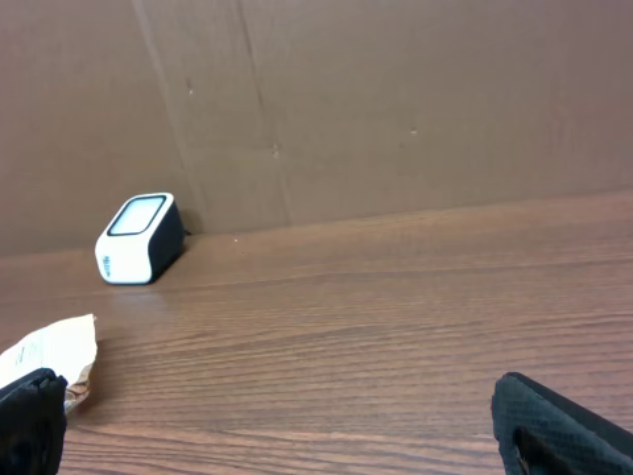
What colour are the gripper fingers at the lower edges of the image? The gripper fingers are black.
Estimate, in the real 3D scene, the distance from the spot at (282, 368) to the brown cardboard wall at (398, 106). 36.7 centimetres
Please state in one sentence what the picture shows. The picture shows a robot gripper's view of a wood-grain surface in front of a plain wall, with a small box-like object and a crumpled thin item on the left.
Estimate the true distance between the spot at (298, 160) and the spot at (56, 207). 45.9 centimetres
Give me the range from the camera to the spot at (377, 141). 58.7 centimetres
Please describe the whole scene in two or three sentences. A brown wood-grain surface extends back to a plain brown wall. A small white and black box-like object stands near the wall on the left, with a crumpled, pale, thin item closer to the camera on the same side. Two dark gripper fingers are visible at the lower left and lower right edges, and the rest of the surface is largely empty.
